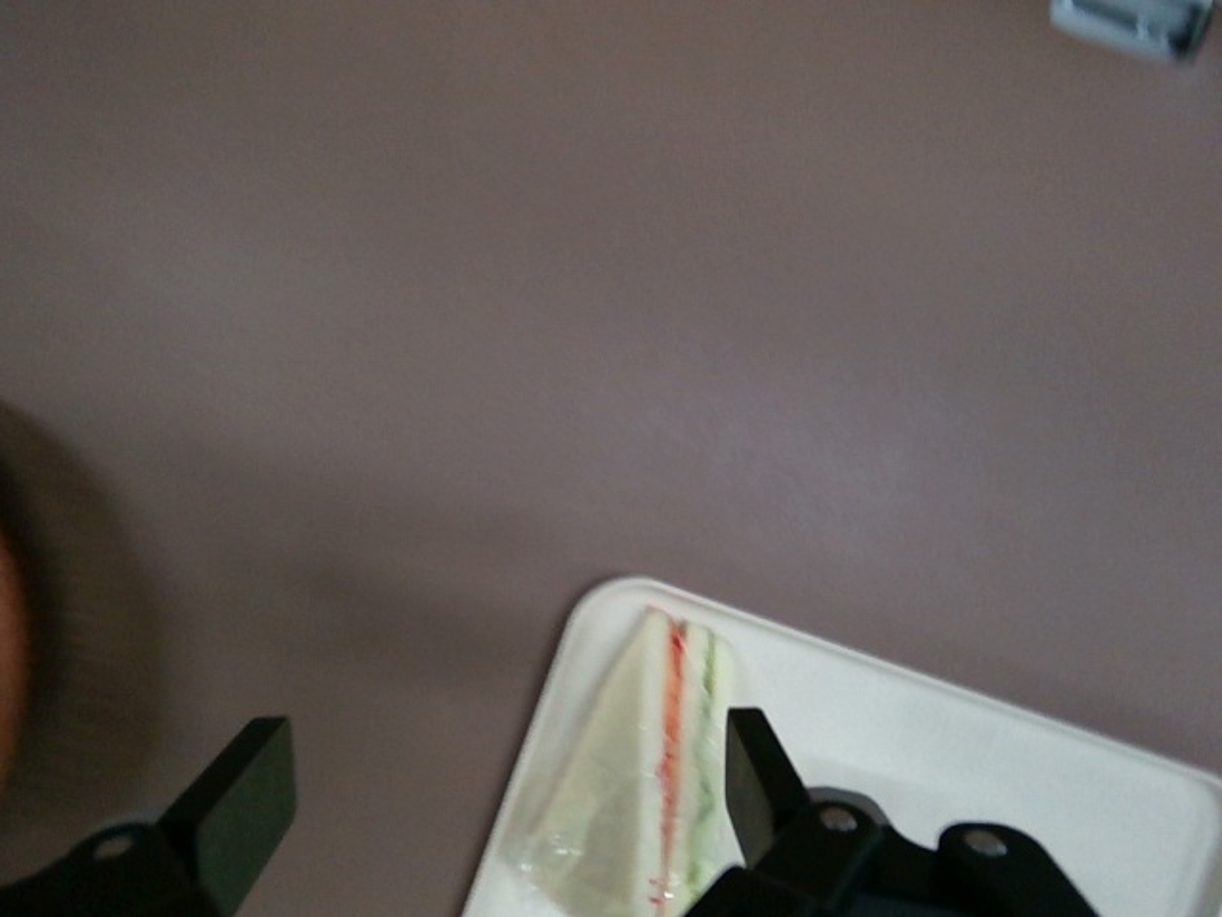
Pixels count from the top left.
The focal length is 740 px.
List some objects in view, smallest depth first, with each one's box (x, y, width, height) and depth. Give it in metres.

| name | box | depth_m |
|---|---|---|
| wrapped sandwich | [521, 609, 212, 308] | 0.365 |
| white tray | [464, 579, 758, 338] | 0.386 |

